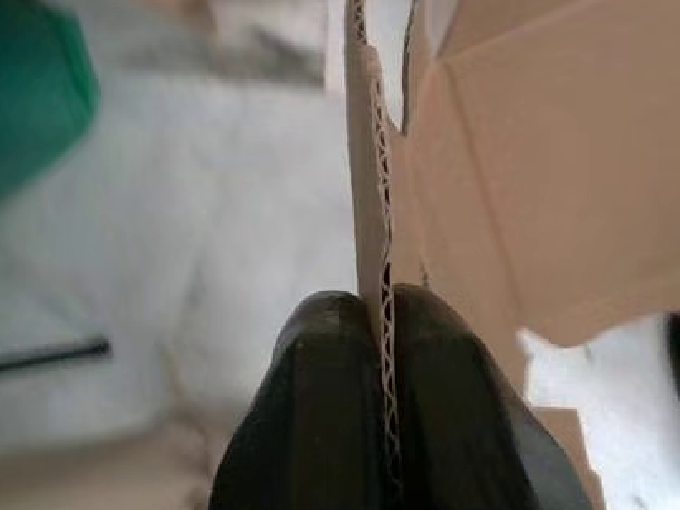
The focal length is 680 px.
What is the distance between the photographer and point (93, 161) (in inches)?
33.57

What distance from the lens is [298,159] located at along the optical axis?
0.759 metres

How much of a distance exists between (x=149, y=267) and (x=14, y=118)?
240mm

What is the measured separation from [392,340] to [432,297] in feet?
0.036

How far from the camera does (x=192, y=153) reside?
0.810m

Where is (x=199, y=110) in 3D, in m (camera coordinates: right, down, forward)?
(-0.170, -0.175, 0.806)

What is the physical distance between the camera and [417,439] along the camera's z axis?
0.063 m

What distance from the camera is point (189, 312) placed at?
812 millimetres

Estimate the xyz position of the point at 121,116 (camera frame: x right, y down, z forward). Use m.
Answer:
(-0.277, -0.175, 0.842)

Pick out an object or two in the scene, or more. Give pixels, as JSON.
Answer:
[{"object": "brown cardboard box", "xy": [611, 134]}]

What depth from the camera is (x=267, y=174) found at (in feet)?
2.538

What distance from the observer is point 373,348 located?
0.072 meters

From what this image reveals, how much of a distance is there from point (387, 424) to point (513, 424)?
0.012 m

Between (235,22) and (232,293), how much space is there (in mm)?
317

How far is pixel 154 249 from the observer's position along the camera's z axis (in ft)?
2.715

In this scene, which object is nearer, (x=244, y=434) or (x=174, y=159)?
(x=244, y=434)
